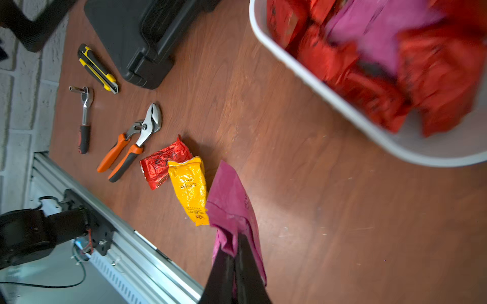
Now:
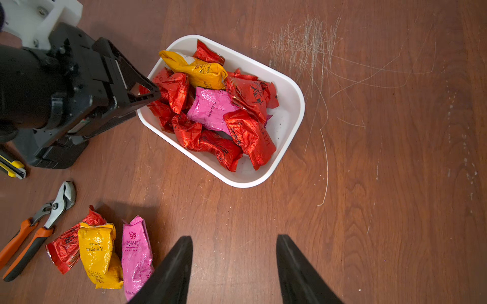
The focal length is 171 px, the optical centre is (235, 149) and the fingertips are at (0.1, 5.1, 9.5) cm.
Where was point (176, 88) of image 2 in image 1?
out of view
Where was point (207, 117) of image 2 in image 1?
[360, 35]
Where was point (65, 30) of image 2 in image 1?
out of view
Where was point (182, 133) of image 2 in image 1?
[327, 55]
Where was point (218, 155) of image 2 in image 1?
[375, 101]
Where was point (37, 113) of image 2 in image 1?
out of view
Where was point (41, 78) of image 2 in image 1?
out of view
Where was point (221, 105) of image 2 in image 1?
[393, 14]
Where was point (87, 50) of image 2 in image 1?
out of view
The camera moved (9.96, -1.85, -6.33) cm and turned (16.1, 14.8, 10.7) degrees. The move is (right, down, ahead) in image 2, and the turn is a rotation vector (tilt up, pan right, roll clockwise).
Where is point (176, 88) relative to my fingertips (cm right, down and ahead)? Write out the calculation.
Match in image 1: out of view, so can't triangulate
Depth by eye ≈ 24.8 cm
Right of the camera ≈ -8.5 cm
Down from the camera ≈ -8.2 cm
From the fingertips = (right, down, depth) - fingertips = (-8.5, -8.2, 24.8) - (0.1, 5.1, 9.5) = (-8.6, -13.3, 15.3) cm
Between the fingers? no
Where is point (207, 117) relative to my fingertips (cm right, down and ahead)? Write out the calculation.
Match in image 1: (360, 35)
Lens distortion: small
Corrected for the turn = (360, 35) rotated by (-16.1, -14.8, -10.7) degrees = (278, 91)
Shift in x = 278 - 207 = 71 px
Pixels from centre = 278 - 235 = 43 px
Depth = (focal length * move right - pixels from centre * move ahead) / shift = (171 * 9.96 - 43 * (-6.33)) / 71 = (1703.16 - (-272.19)) / 71 = 1975.35 / 71 = 27.8 cm
Right of the camera ≈ -4.6 cm
Down from the camera ≈ -4.8 cm
From the fingertips = (right, down, depth) - fingertips = (-4.6, -4.8, 27.8) - (0.1, 5.1, 9.5) = (-4.7, -9.9, 18.3) cm
Between the fingers? no
